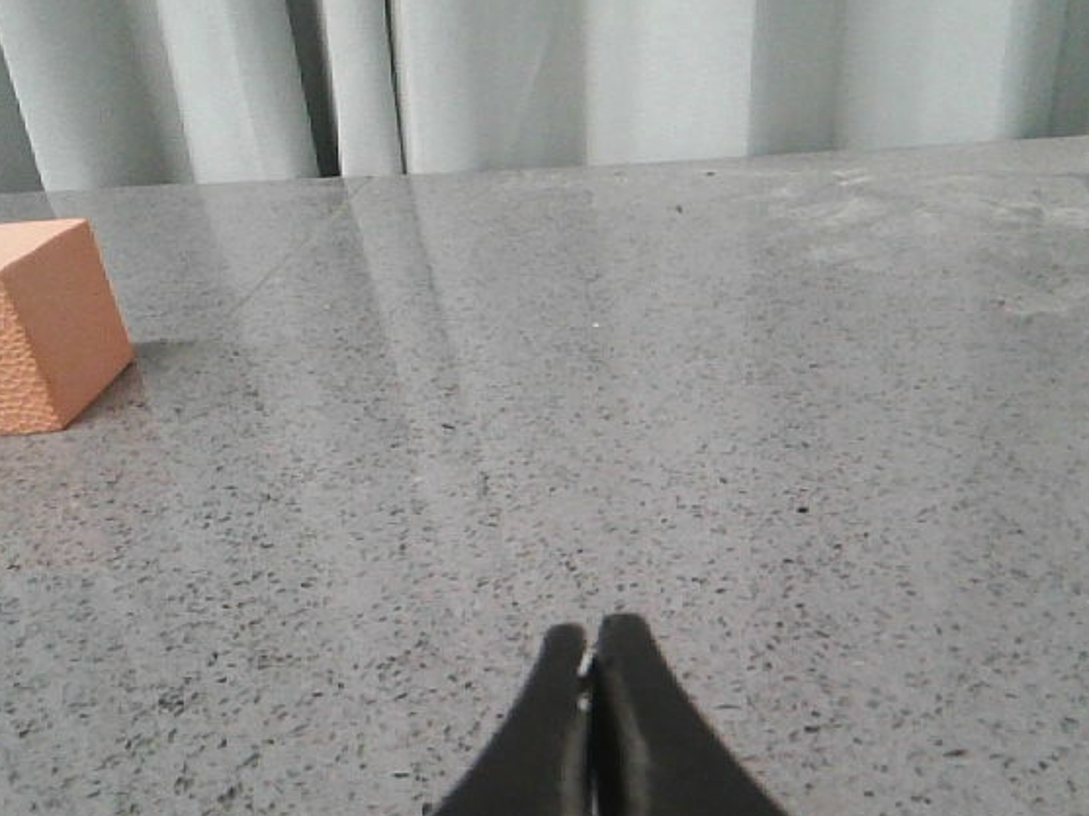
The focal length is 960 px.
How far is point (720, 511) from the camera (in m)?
0.278
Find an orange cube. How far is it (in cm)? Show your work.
Position in the image: (47, 329)
Edge pixels: (52, 222), (52, 429)
Size in the image = 429 - 222 = 207 px
True size ≈ 7.8 cm
Depth = focal length × true size / size in the image = 960 × 7.8 / 207 = 36.2 cm
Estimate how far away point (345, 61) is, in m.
0.617
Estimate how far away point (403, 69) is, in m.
0.617
